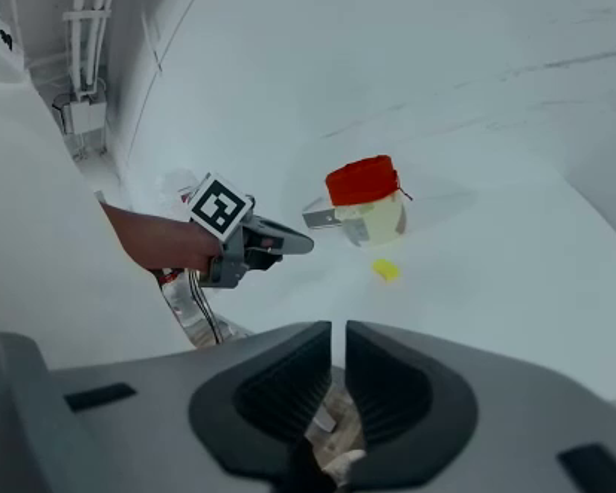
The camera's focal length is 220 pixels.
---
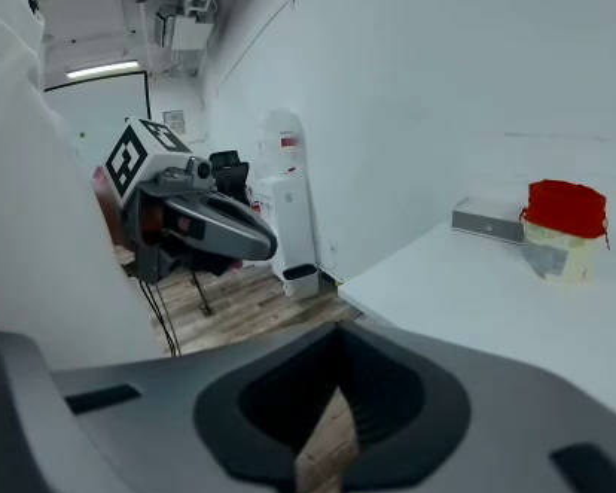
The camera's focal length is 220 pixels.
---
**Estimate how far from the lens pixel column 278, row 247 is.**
~1.605m.

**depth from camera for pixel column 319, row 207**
~1.510m.

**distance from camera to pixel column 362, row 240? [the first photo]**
~0.548m.

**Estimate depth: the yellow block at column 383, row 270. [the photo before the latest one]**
~0.417m.

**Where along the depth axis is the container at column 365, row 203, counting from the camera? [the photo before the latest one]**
~0.492m.

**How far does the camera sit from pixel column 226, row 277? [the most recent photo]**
~1.968m.

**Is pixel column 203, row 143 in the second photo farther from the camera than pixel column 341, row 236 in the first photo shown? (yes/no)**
Yes.

